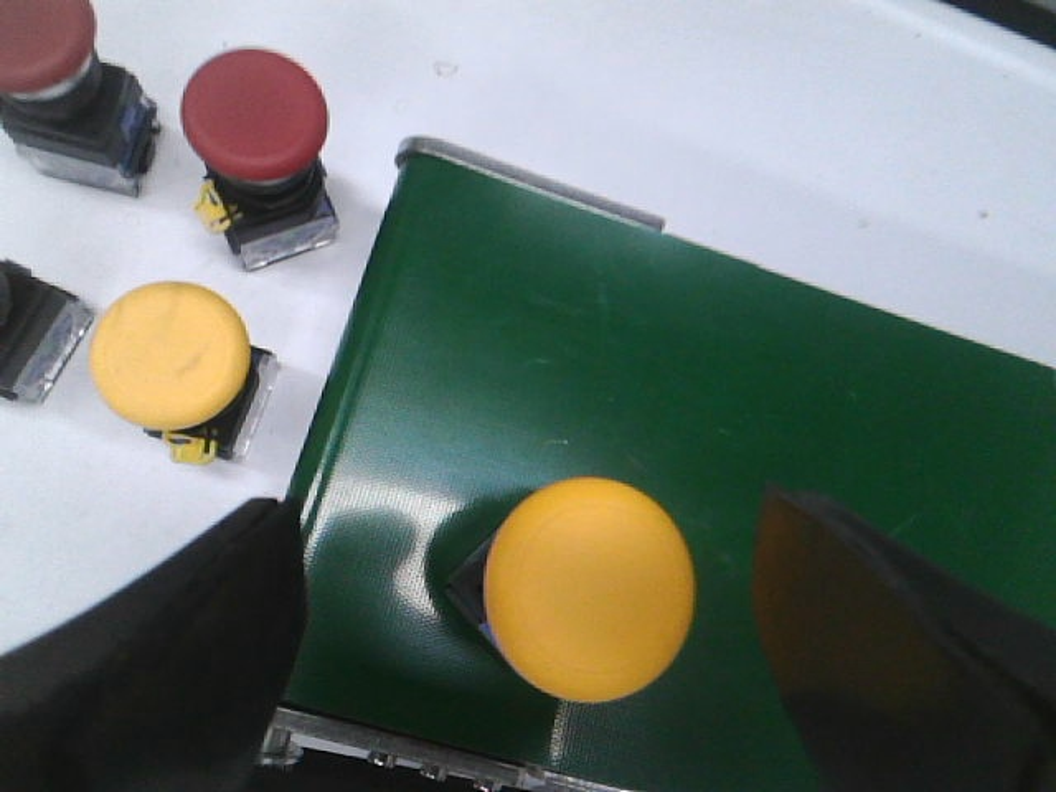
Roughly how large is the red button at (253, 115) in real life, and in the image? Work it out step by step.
Physical size ≈ 3.8 cm
Edges: (182, 115), (327, 115)
Size in pixels = 327 − 182 = 145 px
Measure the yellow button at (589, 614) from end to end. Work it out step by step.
Physical size ≈ 4.0 cm
Edges: (589, 479), (589, 702)
Size in pixels = 702 − 479 = 223 px
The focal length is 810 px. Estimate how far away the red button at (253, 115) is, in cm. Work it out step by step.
Distance = focal length × physical size ÷ size in pixels = 810 × 3.8 ÷ 145 = 21.2 cm
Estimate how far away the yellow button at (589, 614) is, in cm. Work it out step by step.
Distance = focal length × physical size ÷ size in pixels = 810 × 4.0 ÷ 223 = 14.5 cm
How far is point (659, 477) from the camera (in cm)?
22.8
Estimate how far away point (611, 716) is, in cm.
21.1
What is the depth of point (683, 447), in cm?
23.1
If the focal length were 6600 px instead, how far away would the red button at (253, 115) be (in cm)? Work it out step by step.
Distance = focal length × physical size ÷ size in pixels = 6600 × 3.8 ÷ 145 = 173.0 cm
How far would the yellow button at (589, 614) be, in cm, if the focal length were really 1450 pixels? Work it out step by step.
Distance = focal length × physical size ÷ size in pixels = 1450 × 4.0 ÷ 223 = 26.0 cm
